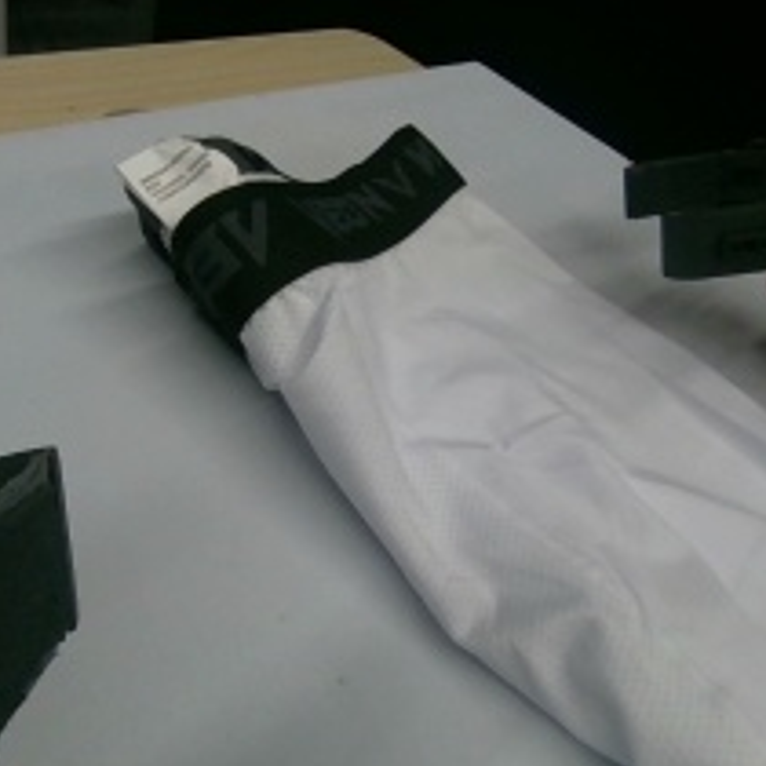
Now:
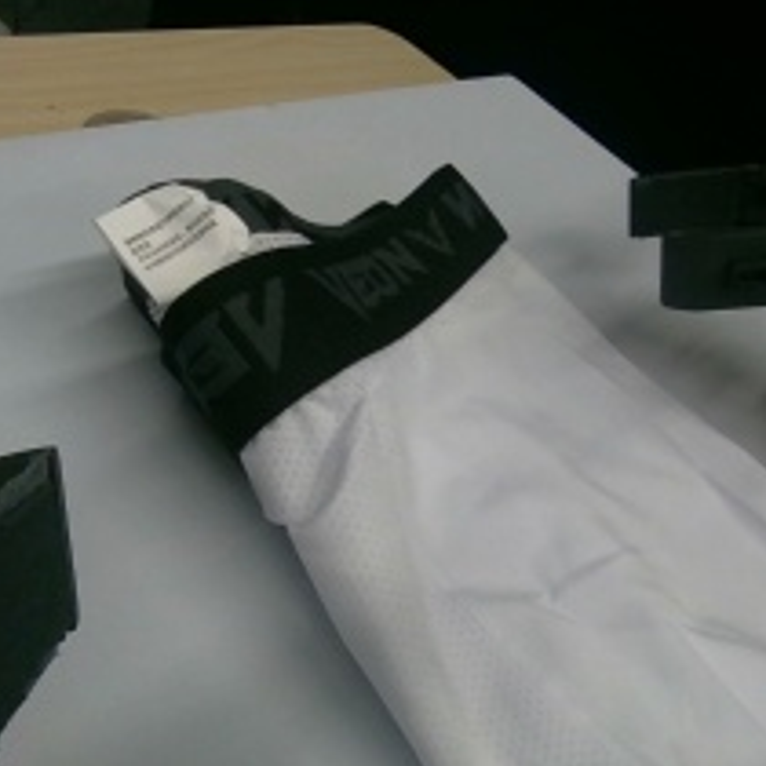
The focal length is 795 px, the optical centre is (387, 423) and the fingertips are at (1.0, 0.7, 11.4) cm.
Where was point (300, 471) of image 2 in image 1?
[286, 342]
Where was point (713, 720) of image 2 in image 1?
[638, 530]
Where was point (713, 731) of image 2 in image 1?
[638, 537]
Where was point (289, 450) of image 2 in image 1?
[277, 326]
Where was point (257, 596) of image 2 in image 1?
[258, 455]
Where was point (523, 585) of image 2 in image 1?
[479, 437]
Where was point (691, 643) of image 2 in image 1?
[622, 478]
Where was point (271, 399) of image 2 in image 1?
[260, 288]
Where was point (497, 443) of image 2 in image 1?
[459, 340]
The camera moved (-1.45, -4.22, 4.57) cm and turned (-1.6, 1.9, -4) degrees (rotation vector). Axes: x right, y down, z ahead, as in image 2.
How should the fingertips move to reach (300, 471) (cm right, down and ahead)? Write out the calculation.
In image 1: (286, 342)
Lens distortion: small
With the camera's turn undone = (286, 342) rotated by (1.6, -1.9, 4) degrees = (265, 311)
Parallax in y = 311 - 471 = -160 px
Pixels from centre = 311 - 423 = -112 px
Depth = (focal length · move down - pixels from centre · move ahead) / parallax = (795 · (-4.22) - (-112) · 4.57) / (-160) = (-3354.9 - (-511.84)) / (-160) = -2843.06 / (-160) = 17.8 cm
Right of the camera = (x - centre x) · depth / focal length = (300 - 387) · 17.8 / 795 = -1.9 cm
Down from the camera = (y - centre y) · depth / focal length = (471 - 423) · 17.8 / 795 = 1.1 cm
Offset = (right, down, depth) - fingertips = (-1.9, 1.1, 17.8) - (1.0, 0.7, 11.4) = (-2.9, 0.4, 6.4) cm
Would closing now pinch that exact spot? no
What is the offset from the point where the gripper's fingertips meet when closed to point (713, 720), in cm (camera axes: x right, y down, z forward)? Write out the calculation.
In image 1: (638, 530)
Lens distortion: small
With the camera's turn undone = (638, 530) rotated by (1.6, -1.9, 4) degrees = (601, 523)
Parallax in y = 523 - 720 = -197 px
Pixels from centre = 523 - 423 = 100 px
Depth = (focal length · move down - pixels from centre · move ahead) / parallax = (795 · (-4.22) - 100 · 4.57) / (-197) = (-3354.9 - 457) / (-197) = -3811.9 / (-197) = 19.3 cm
Right of the camera = (x - centre x) · depth / focal length = (713 - 387) · 19.3 / 795 = 7.9 cm
Down from the camera = (y - centre y) · depth / focal length = (720 - 423) · 19.3 / 795 = 7.2 cm
Offset = (right, down, depth) - fingertips = (7.9, 7.2, 19.3) - (1.0, 0.7, 11.4) = (6.9, 6.5, 7.9) cm
Would closing now pinch that exact spot? no
